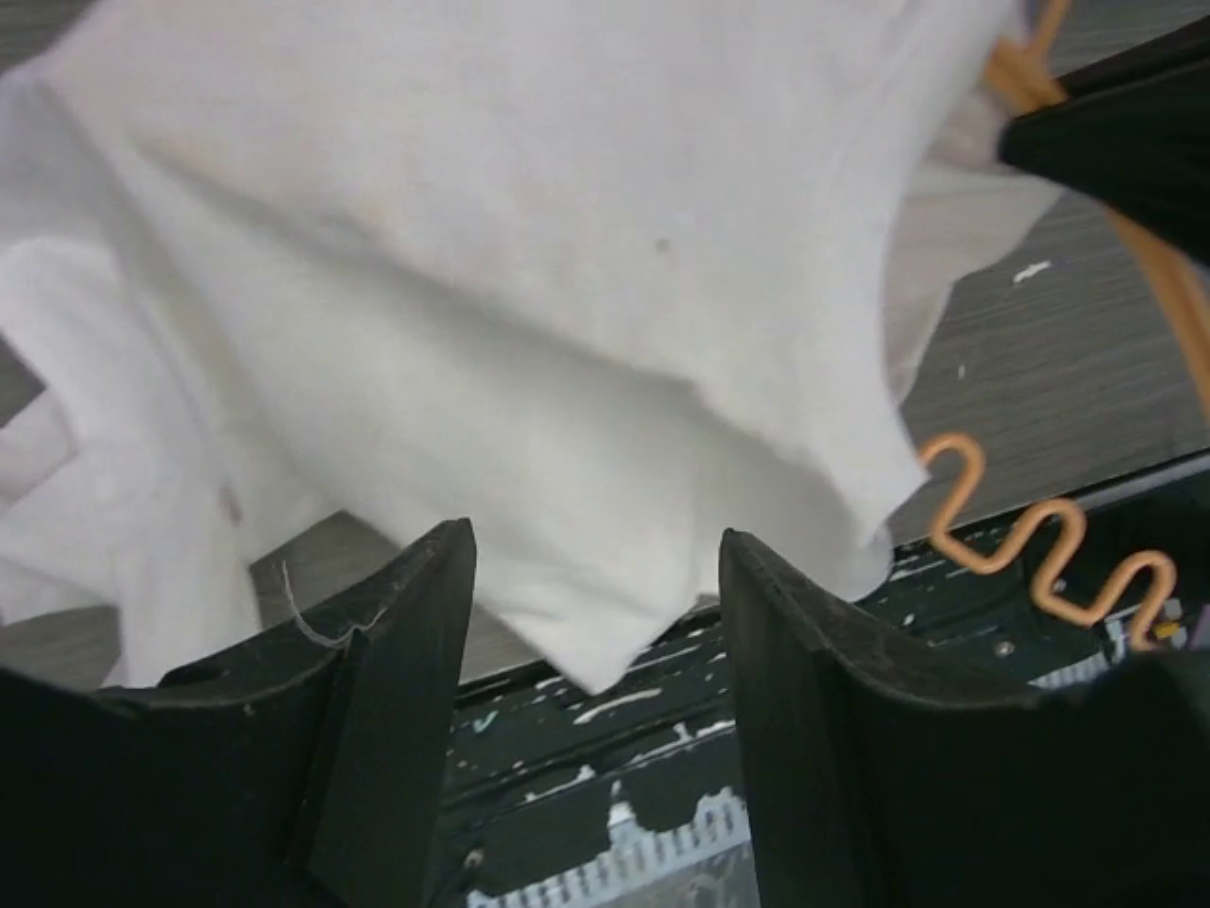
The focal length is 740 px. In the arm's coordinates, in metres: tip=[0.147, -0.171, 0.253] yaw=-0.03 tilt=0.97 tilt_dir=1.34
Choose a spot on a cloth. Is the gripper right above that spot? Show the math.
Cloth: pixel (587, 279)
Going straight down, the gripper lands at: (466, 514)
Gap right in the image ≈ 0.008 m
Gap up in the image ≈ 0.065 m
Image right, in the arm's axes = (cos(yaw), sin(yaw)) = (cos(-0.03), sin(-0.03)) = (1.000, -0.030)
Image up, in the arm's axes = (-sin(yaw), cos(yaw)) = (0.030, 1.000)
Move = gap right × image right + gap up × image up = 0.008 × (1.000, -0.030) + 0.065 × (0.030, 1.000) = (0.010, 0.065) m
Target = tip + move = (0.147, -0.171) + (0.010, 0.065) = (0.157, -0.106) m
Distance to move = √(0.010² + 0.065²) = 0.066 m
Lined up (within 0.02 m)? 0.066 ≥ 0.02, so no
